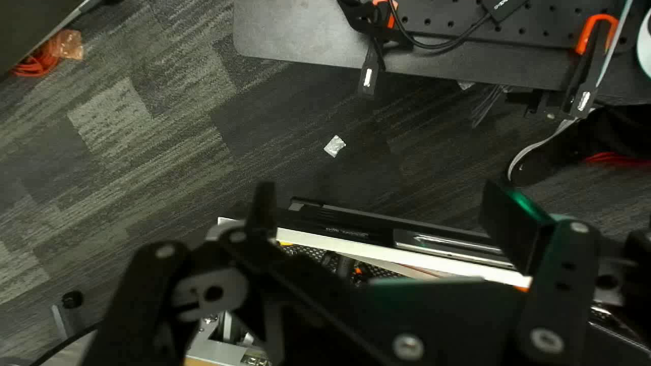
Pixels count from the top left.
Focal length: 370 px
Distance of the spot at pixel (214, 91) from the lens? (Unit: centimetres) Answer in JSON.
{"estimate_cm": 129.6}
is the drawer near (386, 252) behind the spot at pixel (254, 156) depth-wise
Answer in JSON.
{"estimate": false}
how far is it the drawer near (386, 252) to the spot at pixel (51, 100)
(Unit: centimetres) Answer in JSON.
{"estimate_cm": 150.8}
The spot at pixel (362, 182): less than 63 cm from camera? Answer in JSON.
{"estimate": false}
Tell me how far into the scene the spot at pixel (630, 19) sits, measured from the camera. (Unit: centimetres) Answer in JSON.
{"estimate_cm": 40.4}
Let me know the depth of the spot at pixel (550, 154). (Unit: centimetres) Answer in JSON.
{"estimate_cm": 116.6}
